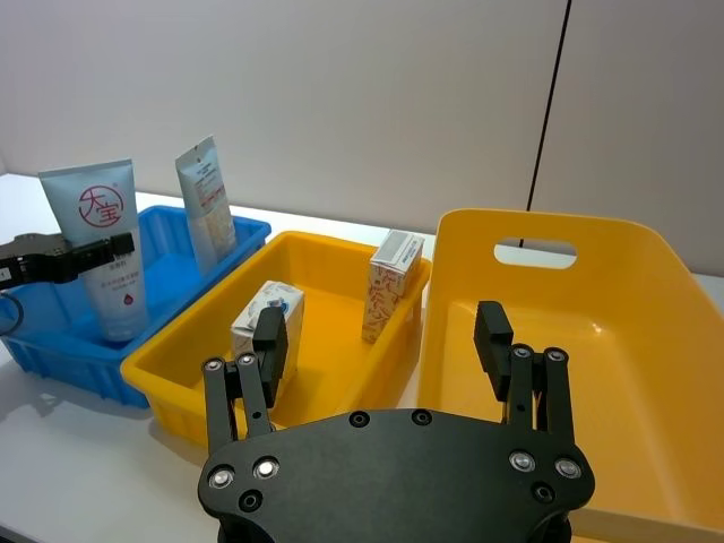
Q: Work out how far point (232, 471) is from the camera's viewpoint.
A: The distance from the camera to point (232, 471) is 11.3 cm.
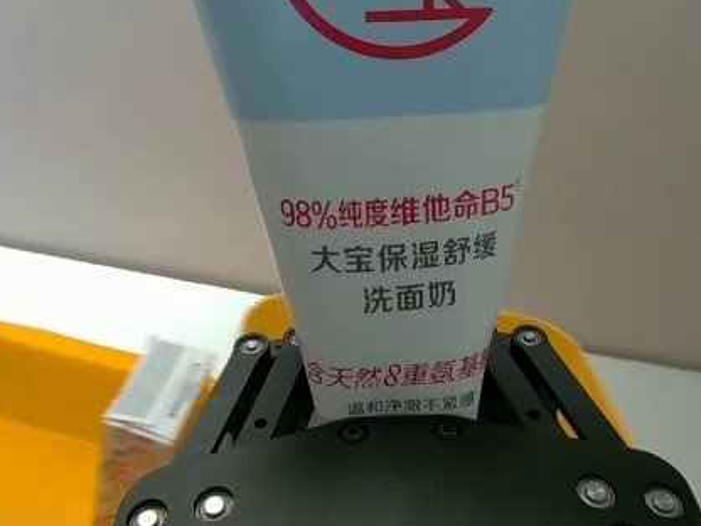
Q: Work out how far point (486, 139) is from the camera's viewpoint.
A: The distance from the camera to point (486, 139) is 9.4 cm.
